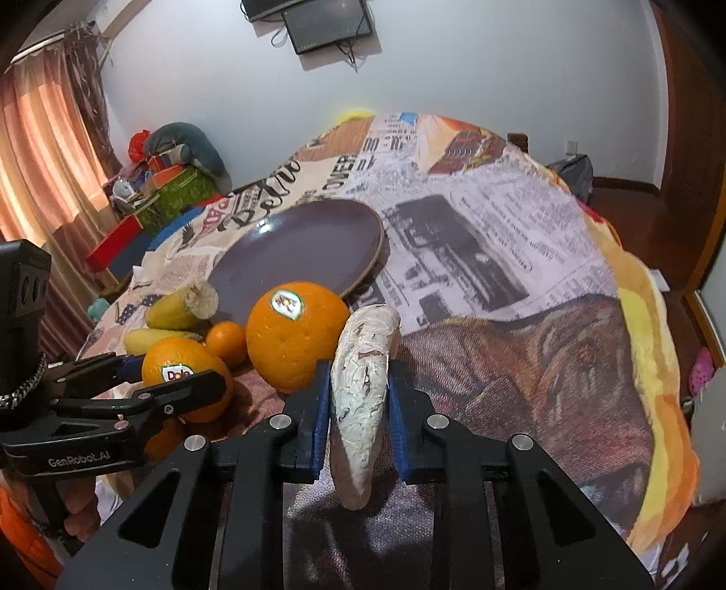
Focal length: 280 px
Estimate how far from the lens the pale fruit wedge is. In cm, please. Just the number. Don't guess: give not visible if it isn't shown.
9.7
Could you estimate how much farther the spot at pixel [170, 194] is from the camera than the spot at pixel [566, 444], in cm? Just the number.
114.3
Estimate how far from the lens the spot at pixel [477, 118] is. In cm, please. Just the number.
113.6
